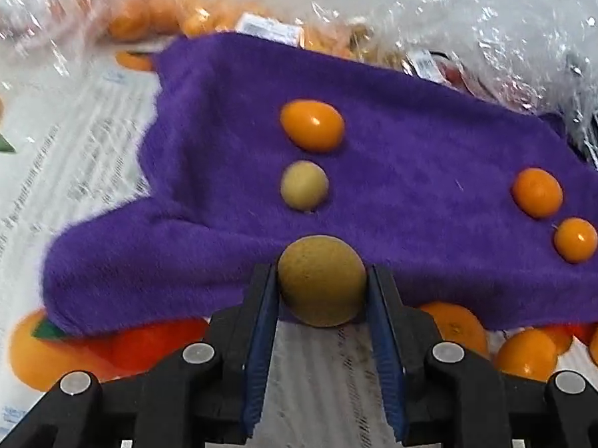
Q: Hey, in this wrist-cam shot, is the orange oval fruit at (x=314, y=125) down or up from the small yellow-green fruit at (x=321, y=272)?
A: Up
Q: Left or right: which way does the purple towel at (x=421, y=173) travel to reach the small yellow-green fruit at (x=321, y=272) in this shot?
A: Left
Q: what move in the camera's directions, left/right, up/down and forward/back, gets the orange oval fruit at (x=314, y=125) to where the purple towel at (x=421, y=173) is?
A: 2.9 inches right, 1.2 inches down, 1.4 inches forward
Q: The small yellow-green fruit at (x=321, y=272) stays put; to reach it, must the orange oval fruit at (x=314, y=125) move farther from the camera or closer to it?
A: Closer
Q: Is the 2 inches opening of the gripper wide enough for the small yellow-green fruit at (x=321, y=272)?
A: Yes
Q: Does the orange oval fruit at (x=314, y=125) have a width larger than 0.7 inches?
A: Yes
